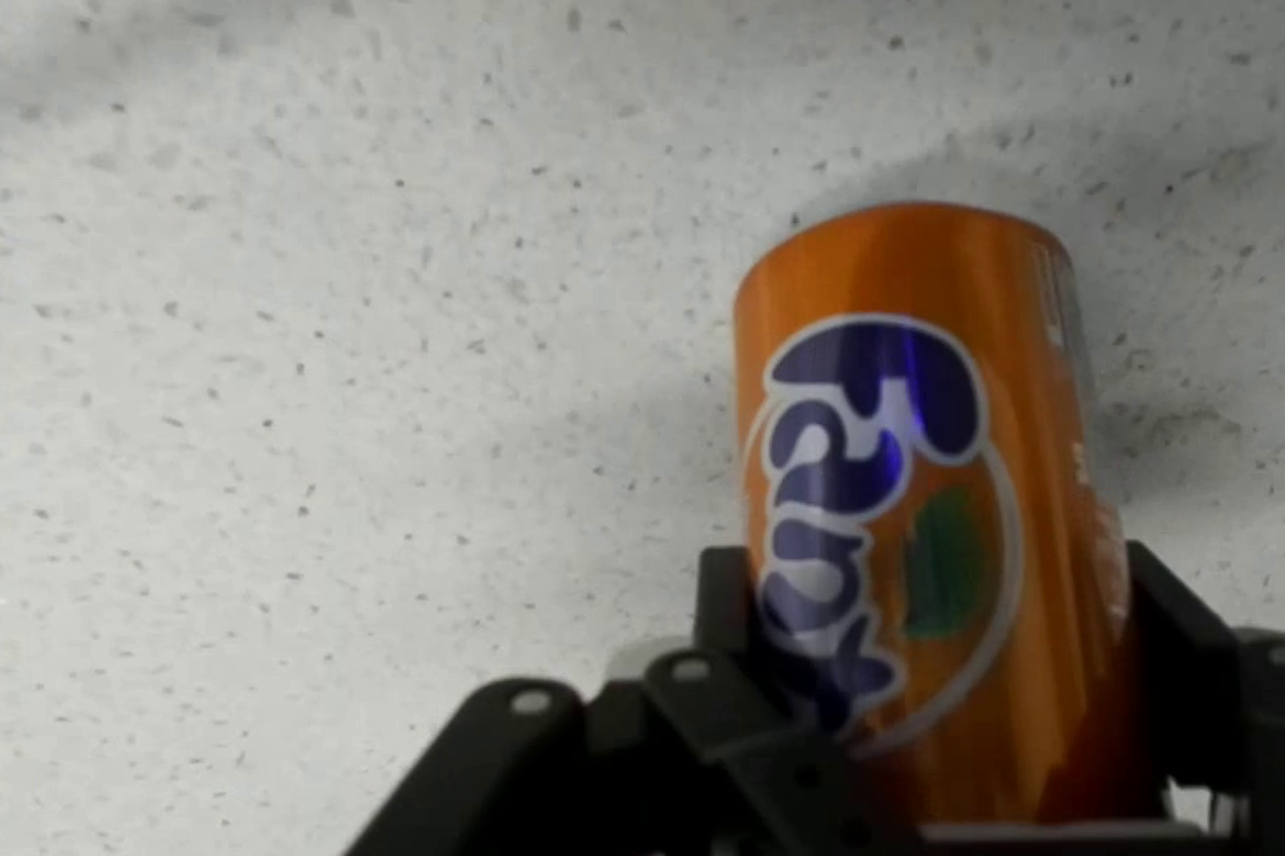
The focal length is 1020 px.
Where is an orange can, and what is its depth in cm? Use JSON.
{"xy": [934, 541], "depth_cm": 13.2}
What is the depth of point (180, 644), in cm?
23.9
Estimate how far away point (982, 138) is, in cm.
17.9
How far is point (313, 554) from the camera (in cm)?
22.4
